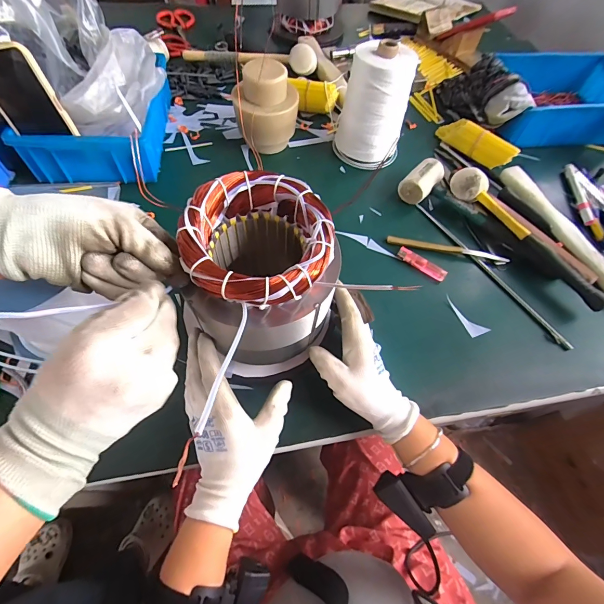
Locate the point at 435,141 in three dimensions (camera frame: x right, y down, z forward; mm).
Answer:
(276, -331, 685)

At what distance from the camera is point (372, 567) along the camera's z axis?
1.327ft

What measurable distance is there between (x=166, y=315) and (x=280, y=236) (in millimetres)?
204

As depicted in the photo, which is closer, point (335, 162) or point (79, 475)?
point (79, 475)

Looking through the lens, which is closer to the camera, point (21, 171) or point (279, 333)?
point (279, 333)

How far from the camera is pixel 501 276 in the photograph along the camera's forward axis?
520mm

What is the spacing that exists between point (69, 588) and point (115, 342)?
22.63 inches

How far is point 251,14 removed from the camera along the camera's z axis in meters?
1.13

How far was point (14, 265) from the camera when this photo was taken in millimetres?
239

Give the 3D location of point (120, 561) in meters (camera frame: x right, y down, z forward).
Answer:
(-0.518, 0.741, 0.948)

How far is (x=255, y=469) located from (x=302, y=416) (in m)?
0.09

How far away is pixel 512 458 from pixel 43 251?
1.35 metres

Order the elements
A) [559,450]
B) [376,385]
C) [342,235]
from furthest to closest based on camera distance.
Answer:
[559,450] > [342,235] > [376,385]

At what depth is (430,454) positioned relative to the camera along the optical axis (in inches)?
13.52

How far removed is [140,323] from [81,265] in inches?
3.46

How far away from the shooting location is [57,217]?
237mm

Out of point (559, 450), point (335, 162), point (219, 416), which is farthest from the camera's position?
point (559, 450)

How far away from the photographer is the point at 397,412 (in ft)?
1.14

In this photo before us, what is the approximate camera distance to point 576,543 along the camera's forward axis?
96.8 centimetres

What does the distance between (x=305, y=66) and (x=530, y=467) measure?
1.30 metres

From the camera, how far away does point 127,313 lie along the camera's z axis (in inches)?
8.37

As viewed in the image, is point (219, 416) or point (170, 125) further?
point (170, 125)

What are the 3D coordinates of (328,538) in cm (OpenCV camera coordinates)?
(3.8, 34.1, 47.8)
